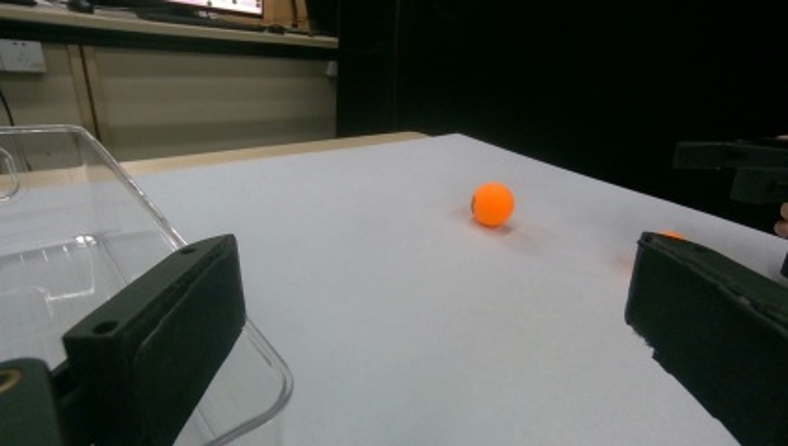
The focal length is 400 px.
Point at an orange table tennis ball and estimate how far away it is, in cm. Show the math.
Position in the image: (493, 199)
Opposite edges: (471, 204), (513, 204)
Size in the image = 513 - 471 = 42 px
Physical size: about 3.8 cm
Distance from the camera = focal length * physical size / size in the image = 400 * 3.8 / 42 = 36.2 cm
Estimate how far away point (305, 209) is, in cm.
36.4
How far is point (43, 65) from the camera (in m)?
1.142
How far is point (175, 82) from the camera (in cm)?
142.2
